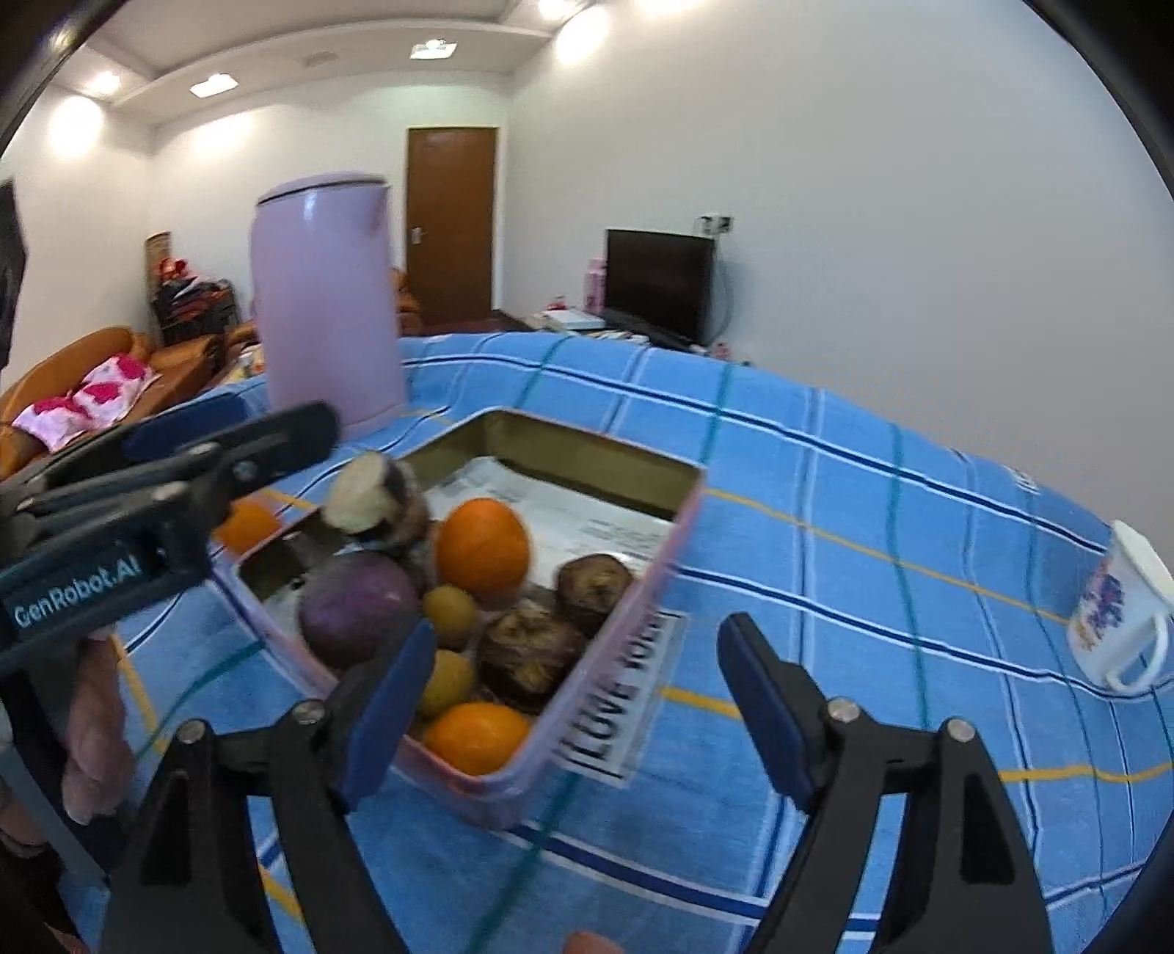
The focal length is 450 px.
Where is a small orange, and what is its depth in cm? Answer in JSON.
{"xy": [483, 544], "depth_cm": 19.1}
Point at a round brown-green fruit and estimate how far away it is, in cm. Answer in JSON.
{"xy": [454, 614], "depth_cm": 17.7}
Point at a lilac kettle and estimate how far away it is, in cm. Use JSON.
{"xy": [320, 246], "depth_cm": 26.4}
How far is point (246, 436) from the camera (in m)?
0.096
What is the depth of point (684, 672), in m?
0.183
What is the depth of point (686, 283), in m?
1.625
